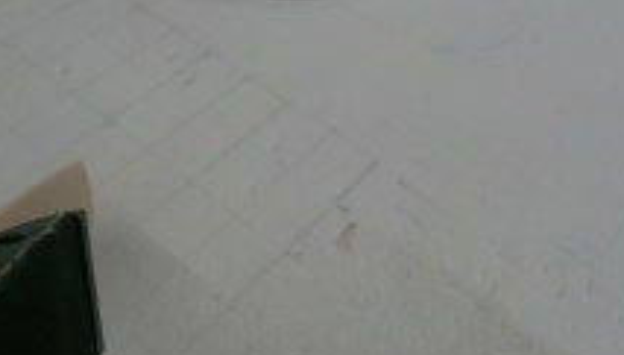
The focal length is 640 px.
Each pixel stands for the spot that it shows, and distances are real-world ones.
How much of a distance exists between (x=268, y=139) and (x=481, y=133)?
0.074 m

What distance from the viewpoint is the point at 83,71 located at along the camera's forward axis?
0.743 ft

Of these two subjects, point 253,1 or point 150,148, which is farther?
point 253,1

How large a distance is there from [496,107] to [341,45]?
0.063 m

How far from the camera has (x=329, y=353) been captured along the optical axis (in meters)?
0.165

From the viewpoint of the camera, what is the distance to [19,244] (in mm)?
79

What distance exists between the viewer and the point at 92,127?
21.0 centimetres

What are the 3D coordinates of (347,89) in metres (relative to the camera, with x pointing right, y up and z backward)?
(0.013, 0.031, -0.230)

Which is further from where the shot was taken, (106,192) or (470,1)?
(470,1)

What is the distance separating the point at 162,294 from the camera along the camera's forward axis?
172 millimetres

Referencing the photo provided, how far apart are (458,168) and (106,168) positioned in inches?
4.42

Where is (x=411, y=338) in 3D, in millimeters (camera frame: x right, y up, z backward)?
(27, -43, -169)

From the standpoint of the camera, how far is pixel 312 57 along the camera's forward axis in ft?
0.788

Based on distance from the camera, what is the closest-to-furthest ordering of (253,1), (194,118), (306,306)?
(306,306) → (194,118) → (253,1)

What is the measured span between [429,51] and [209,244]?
119 millimetres

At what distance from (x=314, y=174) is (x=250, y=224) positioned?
2.8 cm

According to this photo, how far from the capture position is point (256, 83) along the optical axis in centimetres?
22.9

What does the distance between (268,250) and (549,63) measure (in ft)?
0.456

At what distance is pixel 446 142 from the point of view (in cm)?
21.7

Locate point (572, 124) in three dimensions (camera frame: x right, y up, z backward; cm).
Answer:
(9.3, 1.9, -22.7)

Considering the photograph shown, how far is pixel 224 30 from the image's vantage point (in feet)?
0.809

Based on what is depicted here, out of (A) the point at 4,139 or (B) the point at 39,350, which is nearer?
(B) the point at 39,350

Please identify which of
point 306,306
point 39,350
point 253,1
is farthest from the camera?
point 253,1
